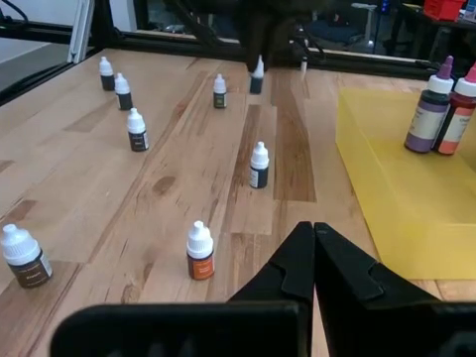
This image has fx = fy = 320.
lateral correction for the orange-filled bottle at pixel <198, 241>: left
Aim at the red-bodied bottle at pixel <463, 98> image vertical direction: up
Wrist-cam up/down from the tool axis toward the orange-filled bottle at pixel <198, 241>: down
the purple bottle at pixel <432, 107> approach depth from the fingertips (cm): 31.0
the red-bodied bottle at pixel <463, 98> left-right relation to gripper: right
